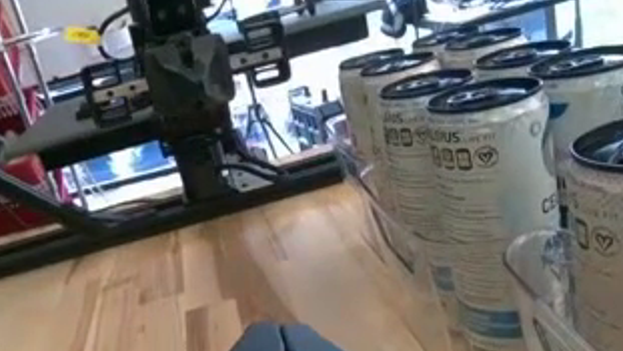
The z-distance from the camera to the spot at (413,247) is 0.393 meters.
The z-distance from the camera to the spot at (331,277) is 0.513 meters.
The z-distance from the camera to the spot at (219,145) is 0.745 meters.
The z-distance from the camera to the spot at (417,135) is 0.365 meters.
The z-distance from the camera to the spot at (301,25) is 1.292 meters.
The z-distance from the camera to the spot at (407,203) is 0.387 meters.
